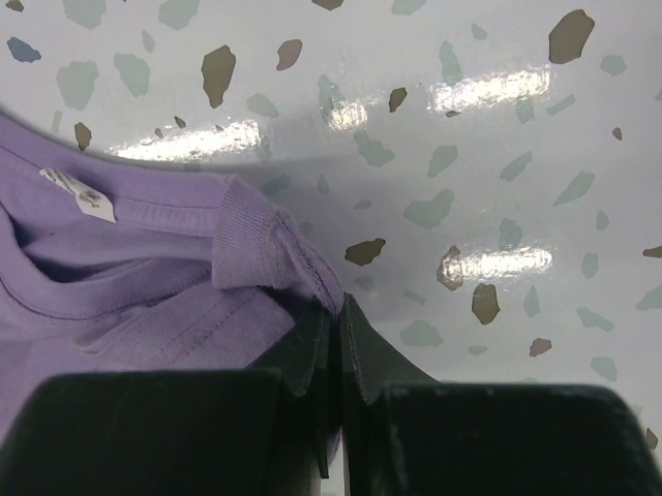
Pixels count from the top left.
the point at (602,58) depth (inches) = 6.0
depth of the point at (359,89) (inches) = 6.6
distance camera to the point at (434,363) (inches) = 7.9
